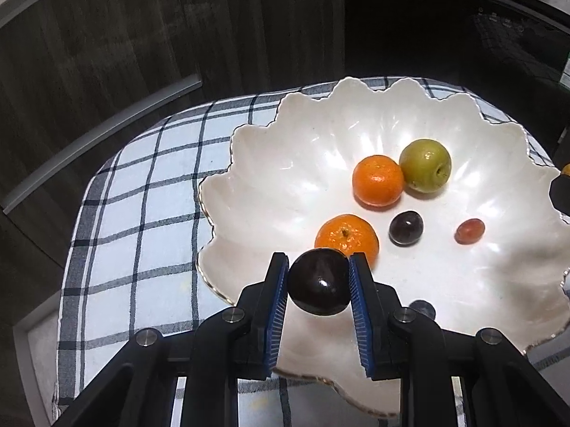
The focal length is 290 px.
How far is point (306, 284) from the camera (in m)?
0.105
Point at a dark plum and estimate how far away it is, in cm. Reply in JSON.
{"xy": [319, 282], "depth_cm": 10.4}
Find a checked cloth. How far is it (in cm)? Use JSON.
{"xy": [133, 206], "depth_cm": 26.1}
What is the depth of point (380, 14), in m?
0.580
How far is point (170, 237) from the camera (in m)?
0.239
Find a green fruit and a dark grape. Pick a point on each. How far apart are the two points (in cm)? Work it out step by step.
Green fruit: pixel (425, 165), depth: about 22.9 cm
Dark grape: pixel (406, 228), depth: about 21.1 cm
Gap across the image: about 5.4 cm
Depth gap = 22.9 - 21.1 = 1.8 cm
Distance = sqrt(gap across the image^2 + depth gap^2) = sqrt(5.4^2 + 1.8^2) = 5.7 cm
